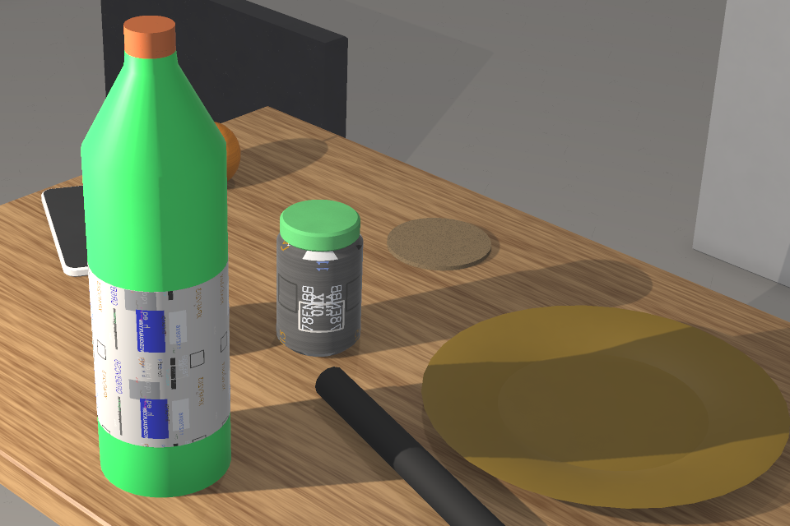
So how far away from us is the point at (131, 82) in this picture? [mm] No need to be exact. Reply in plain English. Depth: 952 mm.
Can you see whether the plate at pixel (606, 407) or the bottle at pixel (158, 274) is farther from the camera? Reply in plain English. It's the plate.
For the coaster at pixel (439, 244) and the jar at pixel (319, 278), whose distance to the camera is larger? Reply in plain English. The coaster.
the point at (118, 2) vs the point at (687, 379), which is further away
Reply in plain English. The point at (118, 2) is more distant.
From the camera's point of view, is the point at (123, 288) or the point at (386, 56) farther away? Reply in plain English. The point at (386, 56) is the more distant one.
